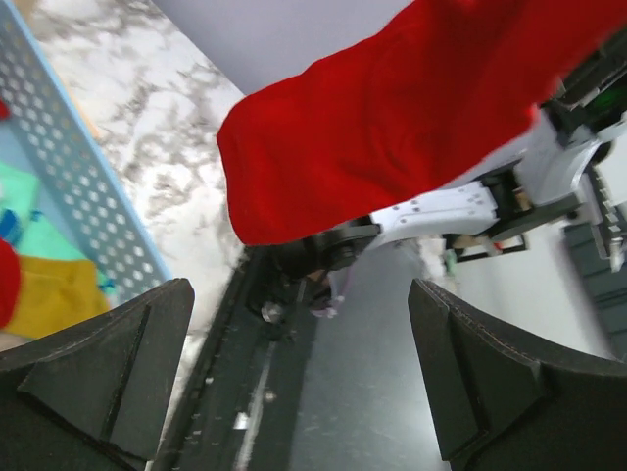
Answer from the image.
(1) How far forward along the tool axis does the basket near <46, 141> sit relative to the gripper's fingertips?
Solution: 18.9 cm
(2) How far forward is the red sock near <390, 117>, measured from the fingertips along where the gripper points?
Solution: 5.4 cm
(3) Is the gripper to the left of the red sock near <390, 117> in the image?
Solution: yes
